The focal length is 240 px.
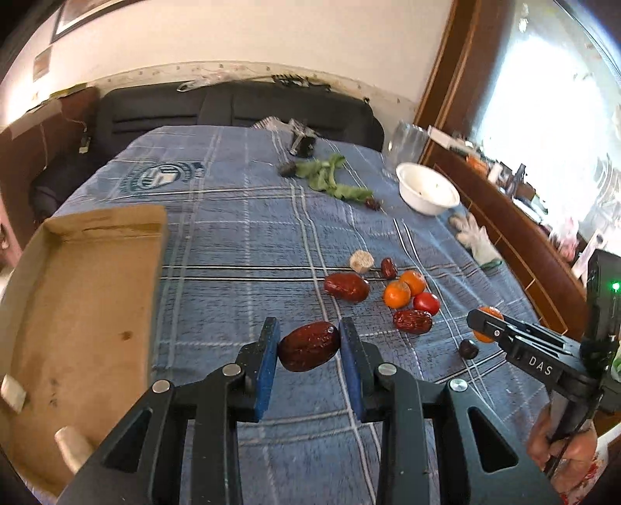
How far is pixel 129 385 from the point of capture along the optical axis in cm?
12.6

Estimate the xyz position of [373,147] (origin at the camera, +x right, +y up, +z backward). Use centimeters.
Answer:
(38.6, 68.4, -128.2)

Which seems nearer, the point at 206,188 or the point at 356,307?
the point at 356,307

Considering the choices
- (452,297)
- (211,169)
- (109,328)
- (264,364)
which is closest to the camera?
(264,364)

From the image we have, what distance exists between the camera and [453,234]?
42.1 cm

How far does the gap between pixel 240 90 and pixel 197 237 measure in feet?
3.91

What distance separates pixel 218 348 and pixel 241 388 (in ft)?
0.40

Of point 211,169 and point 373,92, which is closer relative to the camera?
point 211,169

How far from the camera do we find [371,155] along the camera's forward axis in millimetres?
613

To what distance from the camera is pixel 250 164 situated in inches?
16.62

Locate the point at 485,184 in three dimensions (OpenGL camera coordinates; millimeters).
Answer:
(649, 283, -671)

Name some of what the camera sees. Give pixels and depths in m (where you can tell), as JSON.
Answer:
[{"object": "blue plaid cloth", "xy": [241, 241], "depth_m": 0.271}, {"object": "dark red jujube", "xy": [309, 347], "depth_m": 0.109}, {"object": "dark sofa", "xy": [233, 107], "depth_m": 1.038}, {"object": "clear jar", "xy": [406, 145]}, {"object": "cardboard tray", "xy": [84, 303]}]

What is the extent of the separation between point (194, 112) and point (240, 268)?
1.25m

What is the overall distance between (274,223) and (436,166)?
106.9 centimetres

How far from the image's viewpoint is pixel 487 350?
0.759ft

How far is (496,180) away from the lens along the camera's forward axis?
26.70 inches

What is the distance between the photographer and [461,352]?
0.22 metres

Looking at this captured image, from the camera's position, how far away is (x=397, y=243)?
343 mm
